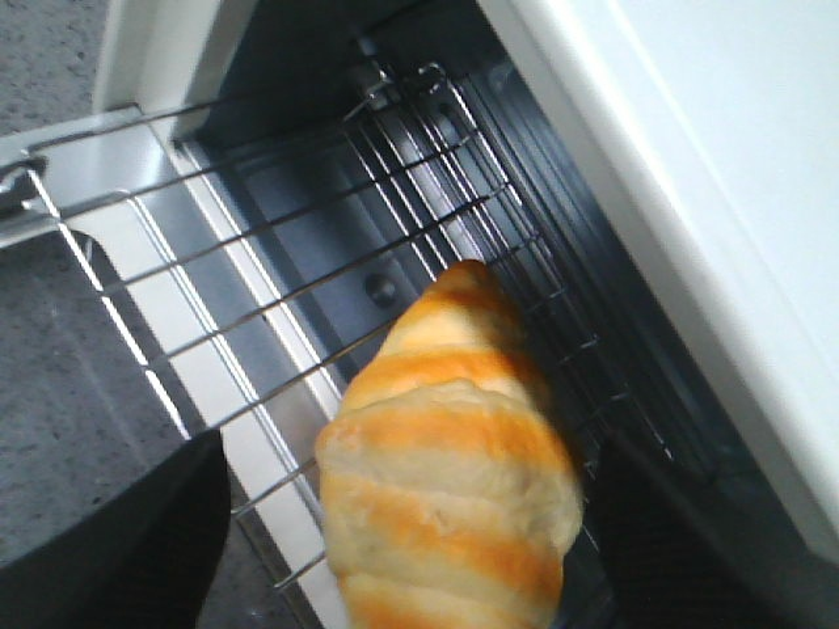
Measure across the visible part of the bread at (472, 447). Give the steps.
Real size: about 6.6 cm
Edge pixels: (318, 464), (558, 439)
Size in pixels = sqrt((558 - 318)^2 + (464 - 439)^2) = 241 px
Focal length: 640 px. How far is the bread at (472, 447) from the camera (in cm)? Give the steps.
Depth = focal length * real size / size in pixels = 640 * 6.6 / 241 = 17.5 cm
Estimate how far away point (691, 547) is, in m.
0.08
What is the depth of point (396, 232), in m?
0.28
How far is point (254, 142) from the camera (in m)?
0.25
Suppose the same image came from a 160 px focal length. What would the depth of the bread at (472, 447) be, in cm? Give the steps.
Depth = focal length * real size / size in pixels = 160 * 6.6 / 241 = 4.4 cm
